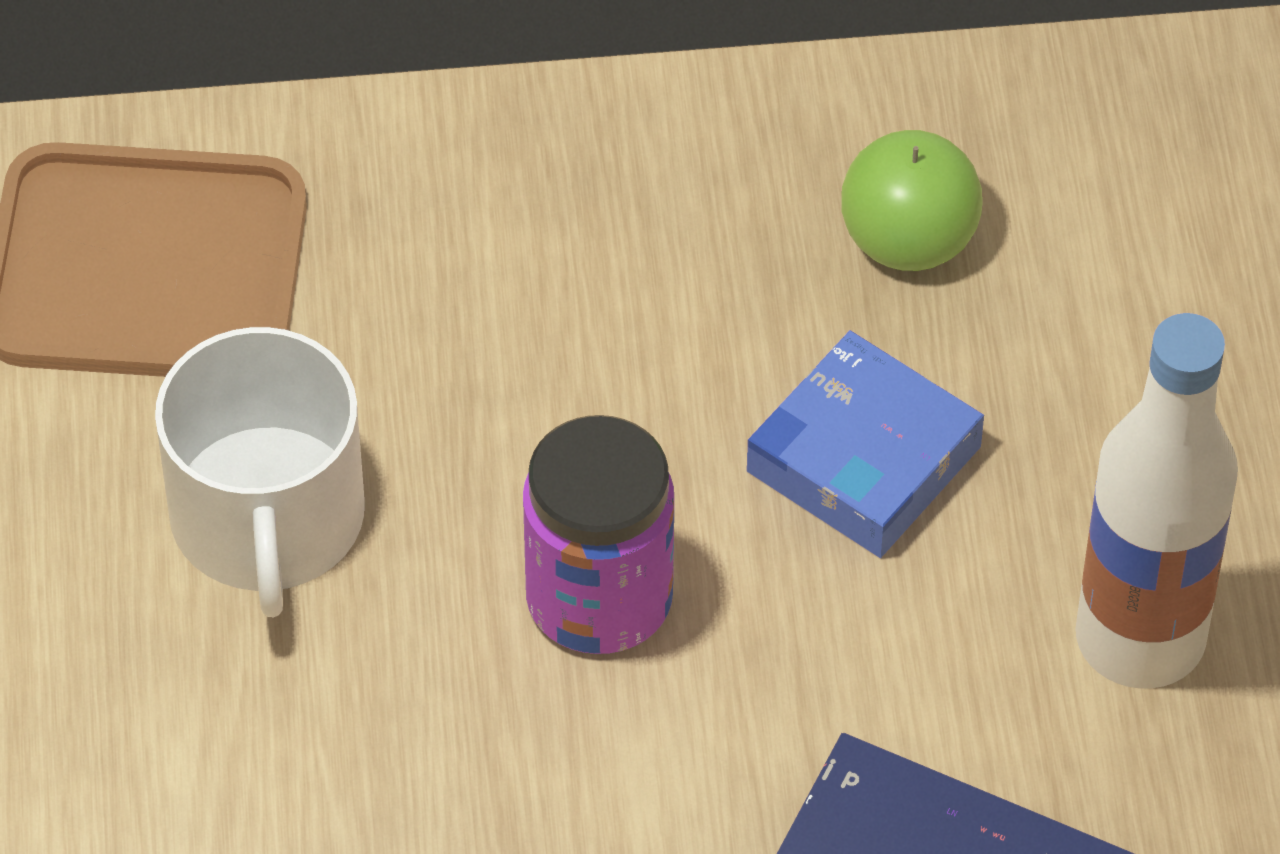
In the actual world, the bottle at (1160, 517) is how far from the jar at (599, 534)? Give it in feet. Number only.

0.8

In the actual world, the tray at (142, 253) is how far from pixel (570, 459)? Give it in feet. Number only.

1.0

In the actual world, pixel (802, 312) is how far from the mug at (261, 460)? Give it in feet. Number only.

0.9

